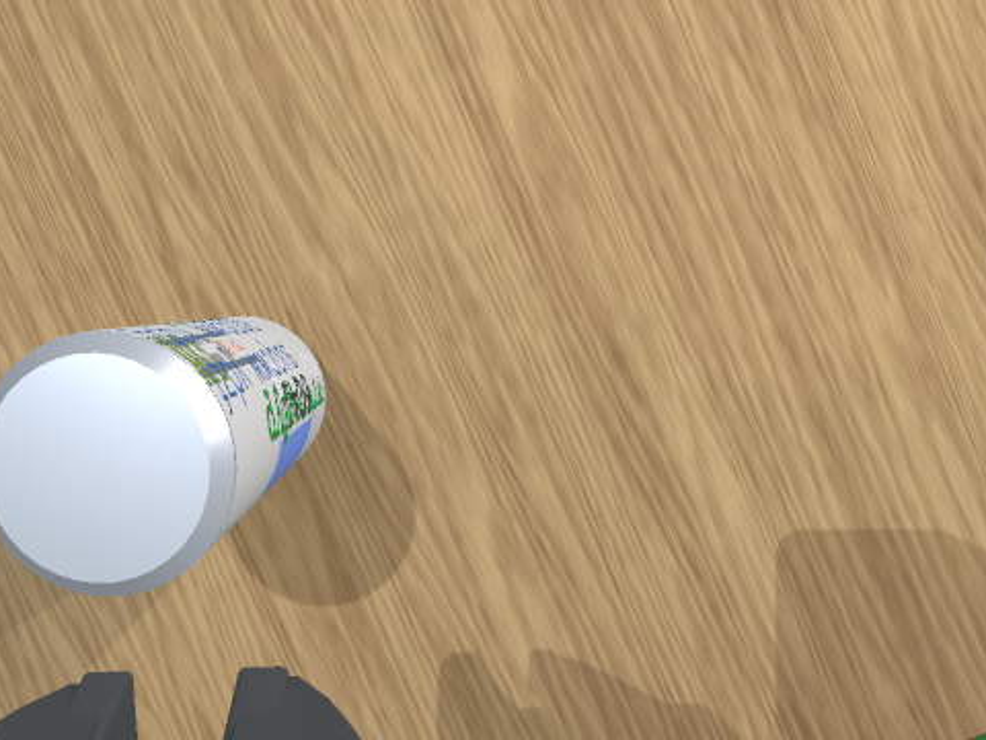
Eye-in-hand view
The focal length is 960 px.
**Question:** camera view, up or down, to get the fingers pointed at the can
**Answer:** Up.

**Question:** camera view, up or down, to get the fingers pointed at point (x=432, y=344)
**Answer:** Up.

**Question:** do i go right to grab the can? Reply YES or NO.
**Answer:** NO.

